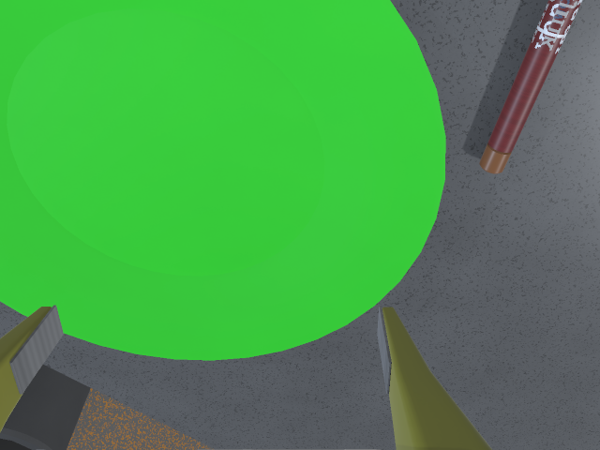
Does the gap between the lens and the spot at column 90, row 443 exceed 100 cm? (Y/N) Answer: N
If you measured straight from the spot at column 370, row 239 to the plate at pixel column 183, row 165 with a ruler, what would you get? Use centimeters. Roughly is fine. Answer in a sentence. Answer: The actual distance between the spot at column 370, row 239 and the plate at pixel column 183, row 165 is close to 10 cm.
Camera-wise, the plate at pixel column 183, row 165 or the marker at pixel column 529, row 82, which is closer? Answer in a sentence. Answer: From the camera's viewpoint, the closer of the plate at pixel column 183, row 165 and the marker at pixel column 529, row 82 is the marker.
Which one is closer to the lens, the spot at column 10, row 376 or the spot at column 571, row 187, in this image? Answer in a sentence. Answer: When the spot at column 10, row 376 and the spot at column 571, row 187 are compared by distance to the camera, the closer is the spot at column 10, row 376.
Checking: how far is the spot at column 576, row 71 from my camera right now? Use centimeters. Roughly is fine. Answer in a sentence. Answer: Seen from the camera, the spot at column 576, row 71 lies at a depth of 23 cm.
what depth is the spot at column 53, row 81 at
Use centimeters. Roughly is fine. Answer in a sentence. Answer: The distance from the camera to the spot at column 53, row 81 is 24 cm.
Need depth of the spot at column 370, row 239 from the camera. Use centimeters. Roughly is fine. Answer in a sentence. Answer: Along the camera's viewing axis, the spot at column 370, row 239 is 28 cm out.
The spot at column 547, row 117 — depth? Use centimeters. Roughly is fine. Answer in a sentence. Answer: The photo places the spot at column 547, row 117 at a depth of 24 cm.
